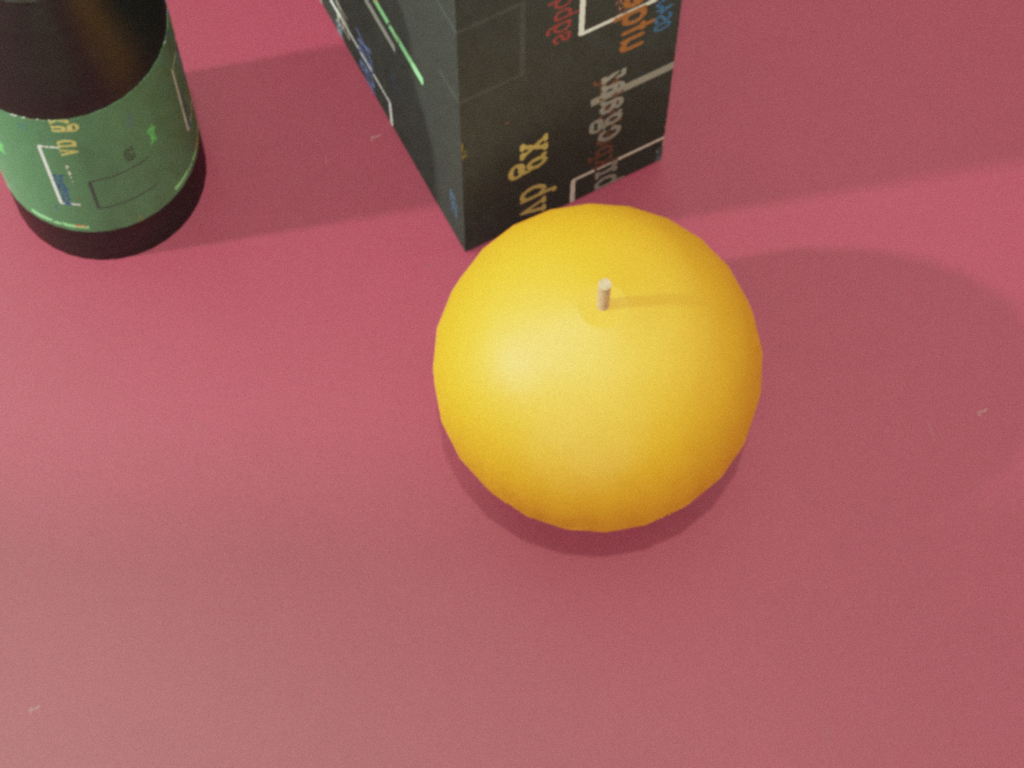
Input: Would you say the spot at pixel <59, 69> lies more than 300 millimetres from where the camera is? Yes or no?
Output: yes
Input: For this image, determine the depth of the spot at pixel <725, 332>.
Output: about 468 millimetres
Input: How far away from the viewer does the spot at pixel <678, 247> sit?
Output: about 472 millimetres
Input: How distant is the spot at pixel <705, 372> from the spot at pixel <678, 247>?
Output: about 28 millimetres
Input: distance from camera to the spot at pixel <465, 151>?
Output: about 490 millimetres
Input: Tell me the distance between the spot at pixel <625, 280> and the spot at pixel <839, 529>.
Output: about 86 millimetres
